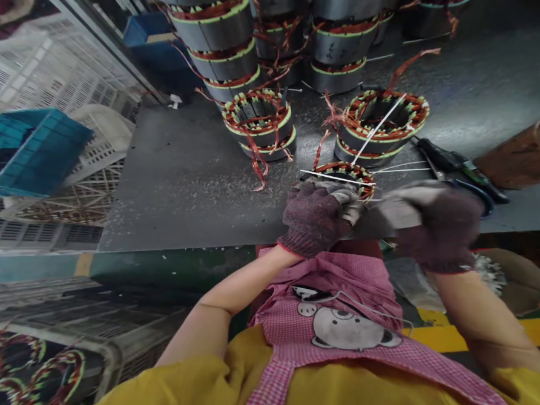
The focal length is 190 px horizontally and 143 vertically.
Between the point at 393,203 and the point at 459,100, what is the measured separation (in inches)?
17.41

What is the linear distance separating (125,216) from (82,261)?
150.7 cm

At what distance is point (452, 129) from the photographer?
36.7 centimetres

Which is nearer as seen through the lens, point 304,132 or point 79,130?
point 304,132

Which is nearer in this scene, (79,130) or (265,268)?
(265,268)

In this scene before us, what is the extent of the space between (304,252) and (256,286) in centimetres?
10.4

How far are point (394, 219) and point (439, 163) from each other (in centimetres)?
25.2

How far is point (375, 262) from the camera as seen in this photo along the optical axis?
462mm

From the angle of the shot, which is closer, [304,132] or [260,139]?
[260,139]

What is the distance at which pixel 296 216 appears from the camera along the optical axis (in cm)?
26.1

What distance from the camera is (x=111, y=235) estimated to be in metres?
0.412

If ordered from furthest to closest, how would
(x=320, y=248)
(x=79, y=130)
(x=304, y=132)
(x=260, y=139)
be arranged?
1. (x=79, y=130)
2. (x=304, y=132)
3. (x=260, y=139)
4. (x=320, y=248)

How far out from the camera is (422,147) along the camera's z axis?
0.352 meters

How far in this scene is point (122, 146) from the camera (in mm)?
554

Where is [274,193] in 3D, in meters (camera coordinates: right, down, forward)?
(0.010, -0.023, 0.379)

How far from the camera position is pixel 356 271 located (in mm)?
458

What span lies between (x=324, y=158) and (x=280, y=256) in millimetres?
327

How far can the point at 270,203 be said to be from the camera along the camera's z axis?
370mm

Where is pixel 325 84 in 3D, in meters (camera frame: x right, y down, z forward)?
(0.131, -0.366, 0.448)

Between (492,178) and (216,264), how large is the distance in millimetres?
1157

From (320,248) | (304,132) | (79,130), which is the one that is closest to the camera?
(320,248)

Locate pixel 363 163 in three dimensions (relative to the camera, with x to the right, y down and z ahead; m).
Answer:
(0.179, -0.098, 0.353)

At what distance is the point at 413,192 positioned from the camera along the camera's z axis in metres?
0.183
